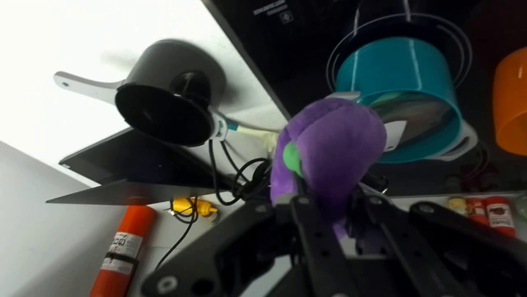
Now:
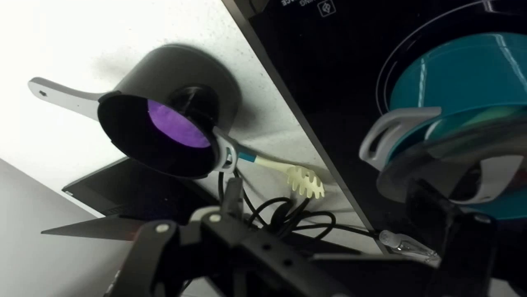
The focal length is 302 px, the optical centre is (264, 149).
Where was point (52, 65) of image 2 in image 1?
[58, 56]
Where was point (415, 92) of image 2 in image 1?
[350, 77]
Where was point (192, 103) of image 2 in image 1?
[190, 87]
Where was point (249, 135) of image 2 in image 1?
[233, 109]
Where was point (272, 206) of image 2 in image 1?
[252, 166]
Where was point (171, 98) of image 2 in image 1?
[174, 84]
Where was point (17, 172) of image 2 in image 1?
[11, 150]
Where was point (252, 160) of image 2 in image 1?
[234, 129]
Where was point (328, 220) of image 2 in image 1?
hidden
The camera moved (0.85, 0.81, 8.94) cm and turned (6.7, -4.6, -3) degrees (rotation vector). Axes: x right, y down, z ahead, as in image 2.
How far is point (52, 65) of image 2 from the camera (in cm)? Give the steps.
Match in image 1: (58, 56)
Lens distortion: small
Without the rotation = (58, 56) rotated by (-6.7, 4.6, 3) degrees = (101, 88)
Disparity in x = 101 - 52 = 49 px
Pixels from centre = 101 - 264 = -163 px
Depth = (focal length * move right - pixels from centre * move ahead) / disparity = (302 * 0.85 - (-163) * 8.94) / 49 = (256.7 - (-1457.22)) / 49 = 1713.92 / 49 = 35.0 cm
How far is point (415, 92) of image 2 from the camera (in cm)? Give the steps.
Match in image 1: (350, 77)
Lens distortion: small
Without the rotation = (350, 77) rotated by (-6.7, 4.6, 3) degrees = (378, 117)
Disparity in x = 378 - 415 = -37 px
Pixels from centre = 378 - 264 = 114 px
Depth = (focal length * move right - pixels from centre * move ahead) / disparity = (302 * 0.85 - 114 * 8.94) / (-37) = (256.7 - 1019.16) / (-37) = -762.46 / (-37) = 20.6 cm
